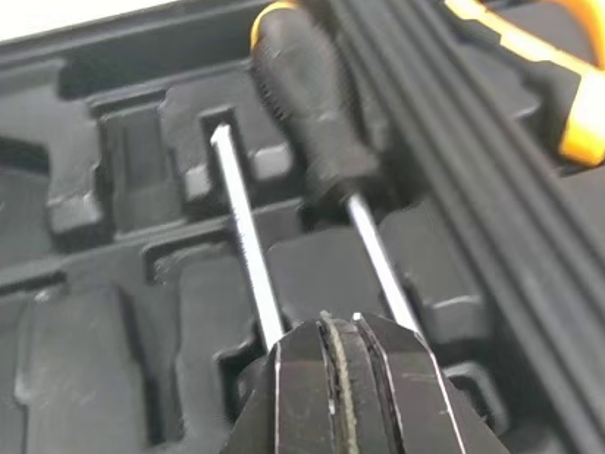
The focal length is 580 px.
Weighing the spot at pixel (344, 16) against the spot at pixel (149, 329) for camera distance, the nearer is the spot at pixel (149, 329).
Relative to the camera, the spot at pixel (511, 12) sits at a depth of 188 millimetres.
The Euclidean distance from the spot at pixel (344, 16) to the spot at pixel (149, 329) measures 113 millimetres.
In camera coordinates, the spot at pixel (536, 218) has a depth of 126 millimetres.
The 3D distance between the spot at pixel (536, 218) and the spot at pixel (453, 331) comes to 31 millimetres.
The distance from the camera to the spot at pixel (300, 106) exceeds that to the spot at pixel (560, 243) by 39 millimetres.
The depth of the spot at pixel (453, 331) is 120 millimetres.
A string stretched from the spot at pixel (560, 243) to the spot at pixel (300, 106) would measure 77 millimetres.
